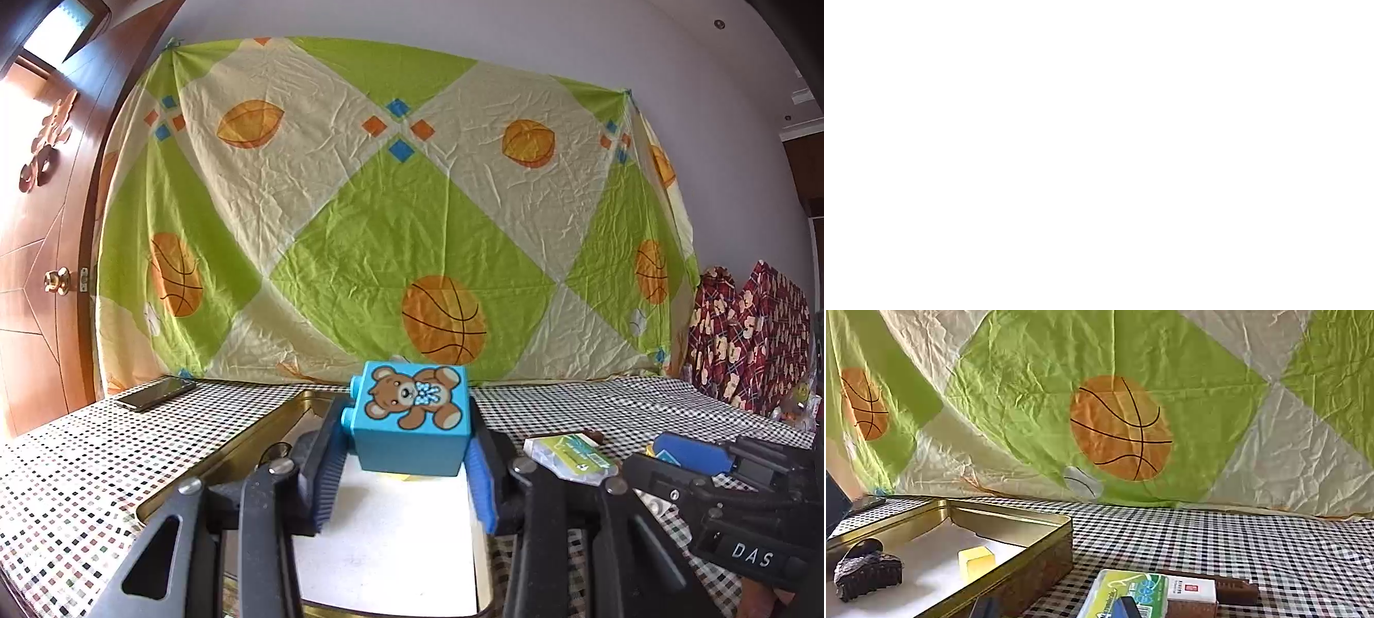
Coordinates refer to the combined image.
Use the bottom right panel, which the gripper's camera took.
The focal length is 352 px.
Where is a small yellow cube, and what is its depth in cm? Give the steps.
Pixel: (975, 563)
Endpoints: (959, 567), (995, 560)
Apparent size = sqrt((995 - 959)**2 + (567 - 560)**2) = 37 px
True size ~ 3.4 cm
Distance from the camera = focal length * true size / apparent size = 352 * 3.4 / 37 = 32.3 cm
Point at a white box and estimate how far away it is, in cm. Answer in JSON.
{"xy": [1189, 592], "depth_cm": 25.1}
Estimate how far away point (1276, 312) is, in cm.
37.8
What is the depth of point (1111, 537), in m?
0.444
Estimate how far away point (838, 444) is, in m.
0.698
